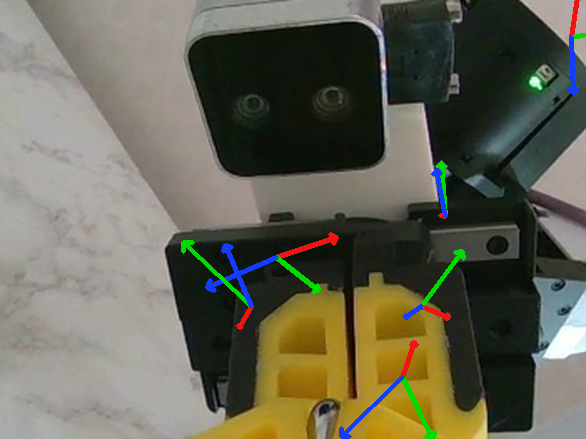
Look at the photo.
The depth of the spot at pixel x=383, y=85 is 14.3 centimetres.
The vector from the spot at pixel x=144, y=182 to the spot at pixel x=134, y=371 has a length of 30.5 centimetres.
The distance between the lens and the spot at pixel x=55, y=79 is 74.3 centimetres.
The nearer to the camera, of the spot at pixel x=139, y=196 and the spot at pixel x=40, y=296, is the spot at pixel x=40, y=296.
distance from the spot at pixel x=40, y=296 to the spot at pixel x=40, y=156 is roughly 17.7 centimetres
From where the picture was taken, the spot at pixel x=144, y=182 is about 77.2 centimetres away.
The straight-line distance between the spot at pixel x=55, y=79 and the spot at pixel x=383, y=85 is 67.6 centimetres.
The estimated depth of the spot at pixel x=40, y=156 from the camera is 60.6 centimetres.
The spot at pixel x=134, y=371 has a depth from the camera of 51.9 centimetres.
